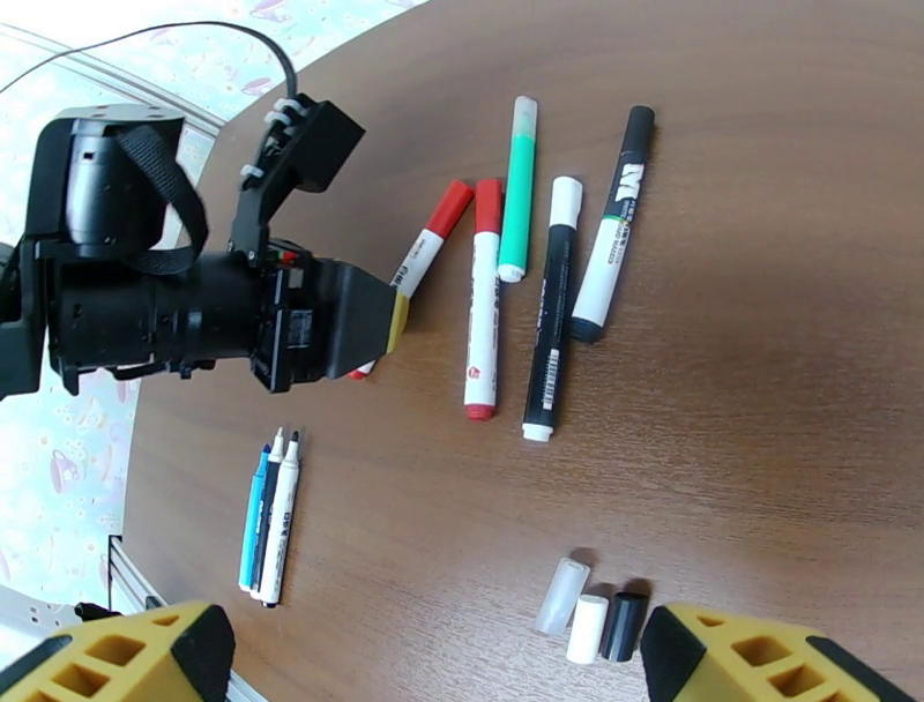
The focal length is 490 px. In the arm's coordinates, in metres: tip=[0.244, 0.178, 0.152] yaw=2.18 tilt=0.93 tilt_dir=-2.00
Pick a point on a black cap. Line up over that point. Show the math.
Black cap: at (627, 605)
Where the gripper would land: (628, 565)
Offset right in the picture ≈ 0.002 m
Offset up in the picture ≈ -0.018 m
Picture right, in the arm's axes = (cos(yaw), sin(yaw)) = (cos(2.18), sin(2.18)) = (-0.572, 0.820)
Picture up, in the arm's axes = (-sin(yaw), cos(yaw)) = (-0.820, -0.572)
Move = offset right × picture right + offset up × picture up = 0.002 × (-0.572, 0.820) + (-0.018) × (-0.820, -0.572) = (0.014, 0.012) m
Goal = tip + move = (0.244, 0.178) + (0.014, 0.012) = (0.258, 0.190) m
Distance to move = √(0.014² + 0.012²) = 0.018 m
Already lined up (within 0.02 m)? 0.018 < 0.02, so yes
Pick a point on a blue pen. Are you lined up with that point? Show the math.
Blue pen: at (258, 480)
Where the gripper would land: (628, 565)
Offset right in the picture ≈ -0.272 m
Offset up in the picture ≈ 0.053 m
Picture right, in the arm's axes = (cos(yaw), sin(yaw)) = (cos(2.18), sin(2.18)) = (-0.572, 0.820)
Picture up, in the arm's axes = (-sin(yaw), cos(yaw)) = (-0.820, -0.572)
Move = offset right × picture right + offset up × picture up = -0.272 × (-0.572, 0.820) + 0.053 × (-0.820, -0.572) = (0.112, -0.253) m
Goal = tip + move = (0.244, 0.178) + (0.112, -0.253) = (0.356, -0.075) m
Distance to move = √(0.112² + (-0.253)²) = 0.277 m
Lined up (within 0.02 m)? 0.277 ≥ 0.02, so no
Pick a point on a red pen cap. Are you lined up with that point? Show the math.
Red pen cap: at (456, 199)
Where the gripper would land: (628, 565)
Offset right in the picture ≈ -0.080 m
Offset up in the picture ≈ 0.218 m
Picture right, in the arm's axes = (cos(yaw), sin(yaw)) = (cos(2.18), sin(2.18)) = (-0.572, 0.820)
Picture up, in the arm's axes = (-sin(yaw), cos(yaw)) = (-0.820, -0.572)
Move = offset right × picture right + offset up × picture up = -0.080 × (-0.572, 0.820) + 0.218 × (-0.820, -0.572) = (-0.133, -0.190) m
Goal = tip + move = (0.244, 0.178) + (-0.133, -0.190) = (0.111, -0.012) m
Distance to move = √((-0.133)² + (-0.190)²) = 0.232 m
Lined up (within 0.02 m)? 0.232 ≥ 0.02, so no
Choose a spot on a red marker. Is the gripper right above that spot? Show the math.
Red marker: at (489, 199)
Where the gripper would land: (628, 565)
Offset right in the picture ≈ -0.055 m
Offset up in the picture ≈ 0.206 m
Picture right, in the arm's axes = (cos(yaw), sin(yaw)) = (cos(2.18), sin(2.18)) = (-0.572, 0.820)
Picture up, in the arm's axes = (-sin(yaw), cos(yaw)) = (-0.820, -0.572)
Move = offset right × picture right + offset up × picture up = -0.055 × (-0.572, 0.820) + 0.206 × (-0.820, -0.572) = (-0.137, -0.163) m
Goal = tip + move = (0.244, 0.178) + (-0.137, -0.163) = (0.107, 0.015) m
Distance to move = √((-0.137)² + (-0.163)²) = 0.213 m
Lined up (within 0.02 m)? 0.213 ≥ 0.02, so no
